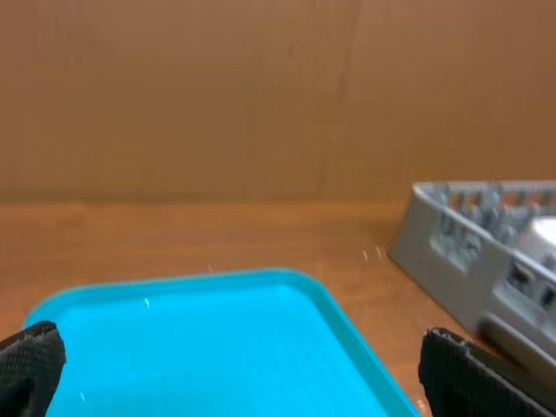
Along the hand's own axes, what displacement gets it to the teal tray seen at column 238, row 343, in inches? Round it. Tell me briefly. About 0 inches left, 8 inches down and 8 inches forward.
